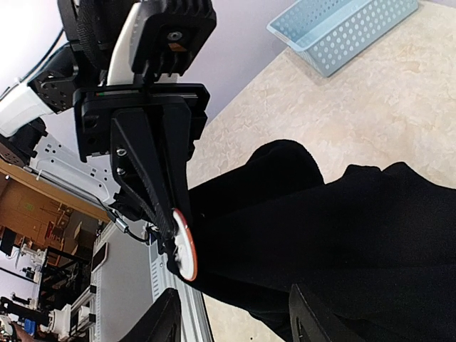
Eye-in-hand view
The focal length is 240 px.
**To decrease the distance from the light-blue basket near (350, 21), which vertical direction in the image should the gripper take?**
up

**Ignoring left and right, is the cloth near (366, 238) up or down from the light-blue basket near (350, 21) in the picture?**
down

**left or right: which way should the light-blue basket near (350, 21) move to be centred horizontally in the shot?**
left

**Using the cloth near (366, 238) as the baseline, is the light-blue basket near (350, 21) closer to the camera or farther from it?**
farther

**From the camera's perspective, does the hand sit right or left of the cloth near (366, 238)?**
left

